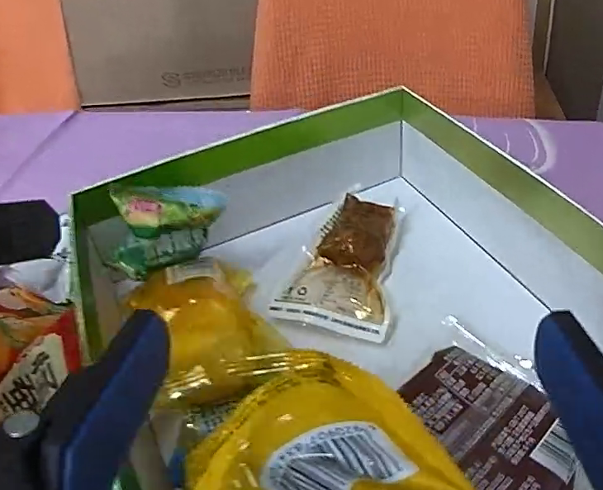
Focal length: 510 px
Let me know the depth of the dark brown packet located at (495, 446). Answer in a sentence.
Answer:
The dark brown packet located at (495, 446) lies at roughly 6.6 in from the camera.
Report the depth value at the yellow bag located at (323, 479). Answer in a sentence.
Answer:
Seen from the camera, the yellow bag located at (323, 479) lies at a depth of 5.2 in.
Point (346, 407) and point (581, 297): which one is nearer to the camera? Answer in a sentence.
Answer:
Measured from the camera, the closer of point (346, 407) and point (581, 297) is point (346, 407).
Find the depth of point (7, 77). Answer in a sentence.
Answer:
From the viewpoint of this photo, point (7, 77) is 35.1 in away.
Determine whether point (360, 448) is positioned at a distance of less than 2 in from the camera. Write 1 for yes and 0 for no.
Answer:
0
